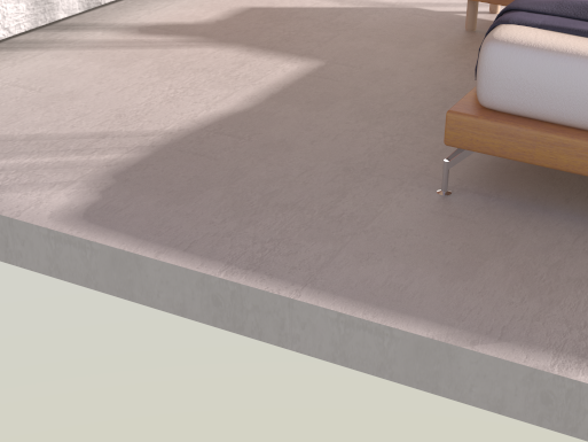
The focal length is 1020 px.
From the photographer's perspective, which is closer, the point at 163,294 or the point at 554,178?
the point at 163,294

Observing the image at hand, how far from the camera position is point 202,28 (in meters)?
5.17

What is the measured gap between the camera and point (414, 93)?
173 inches

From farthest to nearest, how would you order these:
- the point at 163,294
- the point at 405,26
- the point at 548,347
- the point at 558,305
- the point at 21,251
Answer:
1. the point at 405,26
2. the point at 21,251
3. the point at 163,294
4. the point at 558,305
5. the point at 548,347

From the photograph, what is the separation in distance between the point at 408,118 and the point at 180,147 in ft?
3.11

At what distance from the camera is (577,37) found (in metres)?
3.27

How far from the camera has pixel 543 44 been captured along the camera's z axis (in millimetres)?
3207

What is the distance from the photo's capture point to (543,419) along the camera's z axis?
2.64m

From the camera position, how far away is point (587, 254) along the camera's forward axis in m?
3.13

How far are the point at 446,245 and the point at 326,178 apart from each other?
0.61 m

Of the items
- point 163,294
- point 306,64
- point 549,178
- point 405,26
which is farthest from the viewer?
point 405,26

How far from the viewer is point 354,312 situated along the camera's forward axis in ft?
9.26

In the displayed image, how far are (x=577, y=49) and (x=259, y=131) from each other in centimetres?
133

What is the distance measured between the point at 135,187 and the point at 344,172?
28.6 inches

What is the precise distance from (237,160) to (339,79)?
988 millimetres

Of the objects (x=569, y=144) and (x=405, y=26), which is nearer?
(x=569, y=144)

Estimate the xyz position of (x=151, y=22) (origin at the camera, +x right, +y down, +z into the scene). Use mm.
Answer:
(-719, -1010, 5238)

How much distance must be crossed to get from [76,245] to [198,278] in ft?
1.45

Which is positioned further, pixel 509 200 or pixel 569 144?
pixel 509 200

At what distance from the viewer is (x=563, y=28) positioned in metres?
3.31

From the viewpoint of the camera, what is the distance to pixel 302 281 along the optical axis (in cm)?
297

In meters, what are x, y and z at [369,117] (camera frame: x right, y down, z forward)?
(0.31, -0.42, 4.13)

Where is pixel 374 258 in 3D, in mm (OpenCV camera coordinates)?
(244, 115, 3090)
